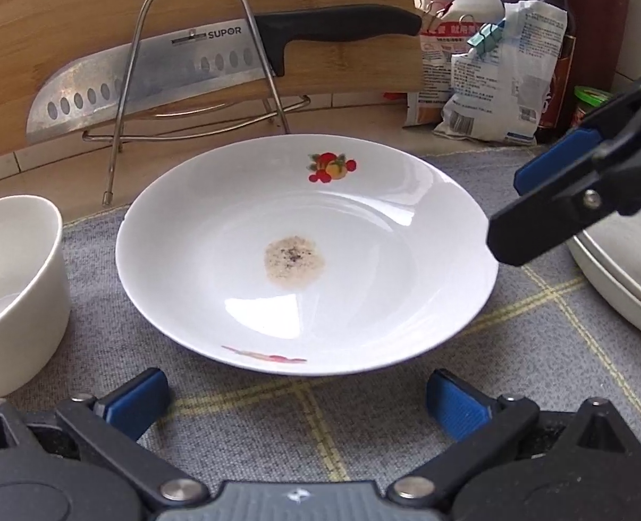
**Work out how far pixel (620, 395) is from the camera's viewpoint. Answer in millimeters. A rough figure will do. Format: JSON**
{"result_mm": 142}

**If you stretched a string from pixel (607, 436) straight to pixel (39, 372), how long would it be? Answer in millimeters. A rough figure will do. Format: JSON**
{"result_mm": 207}

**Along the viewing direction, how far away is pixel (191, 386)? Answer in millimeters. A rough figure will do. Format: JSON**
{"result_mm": 143}

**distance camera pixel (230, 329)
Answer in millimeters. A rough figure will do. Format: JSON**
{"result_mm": 159}

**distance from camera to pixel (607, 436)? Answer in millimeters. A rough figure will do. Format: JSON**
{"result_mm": 67}

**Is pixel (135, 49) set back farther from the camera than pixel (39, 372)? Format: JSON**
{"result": true}

